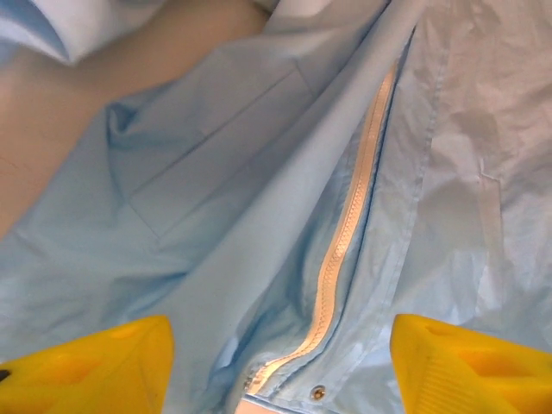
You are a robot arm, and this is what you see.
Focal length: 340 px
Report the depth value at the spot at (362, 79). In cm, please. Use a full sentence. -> The z-distance from the camera to the spot at (362, 79) is 22.9 centimeters.
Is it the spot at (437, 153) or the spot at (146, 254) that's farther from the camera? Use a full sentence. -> Of the pair the spot at (437, 153) and the spot at (146, 254), the one farther out is the spot at (437, 153).
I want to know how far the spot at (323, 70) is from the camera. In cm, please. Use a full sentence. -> The spot at (323, 70) is at a depth of 23.5 centimeters.
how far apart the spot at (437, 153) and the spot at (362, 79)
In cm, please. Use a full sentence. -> The spot at (437, 153) and the spot at (362, 79) sit about 11.8 centimeters from each other.
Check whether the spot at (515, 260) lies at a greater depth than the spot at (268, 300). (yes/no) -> yes
